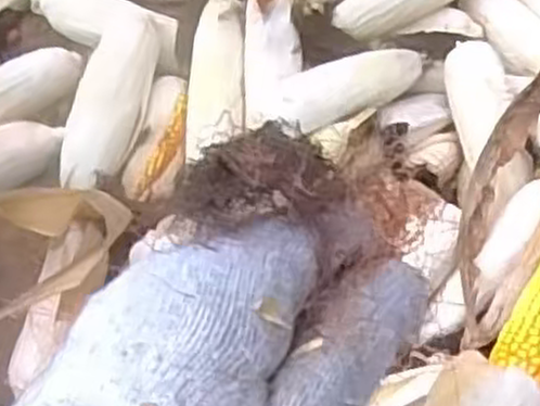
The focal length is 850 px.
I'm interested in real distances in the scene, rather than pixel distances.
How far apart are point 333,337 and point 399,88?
2.154 feet

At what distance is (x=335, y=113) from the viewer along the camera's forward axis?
0.826 meters

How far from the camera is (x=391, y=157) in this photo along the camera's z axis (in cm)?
83.8

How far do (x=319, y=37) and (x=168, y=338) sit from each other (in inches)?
27.48

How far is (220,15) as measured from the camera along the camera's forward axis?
34.92 inches

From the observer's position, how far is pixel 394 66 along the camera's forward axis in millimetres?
855

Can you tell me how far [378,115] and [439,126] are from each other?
65mm

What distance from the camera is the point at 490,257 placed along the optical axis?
0.720 metres

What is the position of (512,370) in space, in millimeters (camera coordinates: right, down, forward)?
(141, 97, 484)

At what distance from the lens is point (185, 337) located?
208 millimetres

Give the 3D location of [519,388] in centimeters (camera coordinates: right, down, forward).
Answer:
(14.0, 10.4, 46.8)

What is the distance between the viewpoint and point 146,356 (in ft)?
0.685

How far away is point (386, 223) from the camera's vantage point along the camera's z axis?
0.827 meters

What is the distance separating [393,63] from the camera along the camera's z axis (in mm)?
856

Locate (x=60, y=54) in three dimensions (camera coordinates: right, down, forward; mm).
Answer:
(-217, -154, 913)
